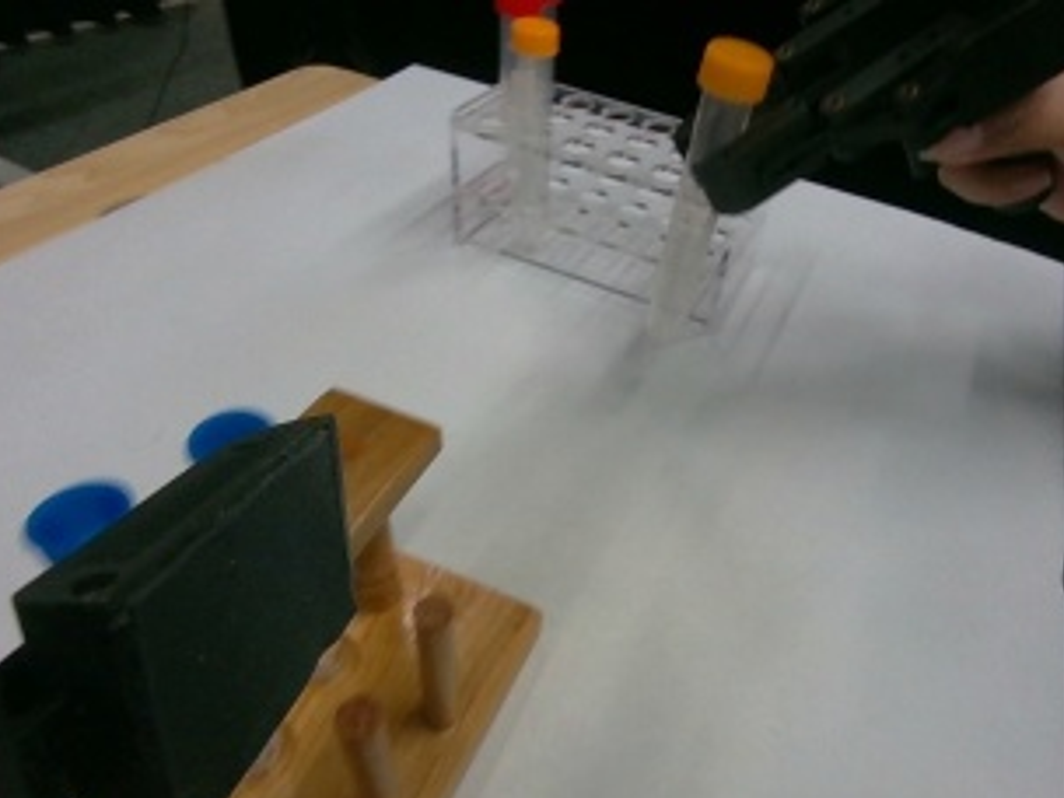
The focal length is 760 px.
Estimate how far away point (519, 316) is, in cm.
38.5
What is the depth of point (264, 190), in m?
0.439
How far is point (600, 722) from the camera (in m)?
0.240
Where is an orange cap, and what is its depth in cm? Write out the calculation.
Position in the image: (736, 64)
Edges: (705, 63), (766, 78)
Span in the image = √((766 − 705)² + (78 − 63)²) = 63 px
Actual span ≈ 1.9 cm
Depth = focal length × actual span / span in the image = 760 × 1.9 / 63 = 22.9 cm
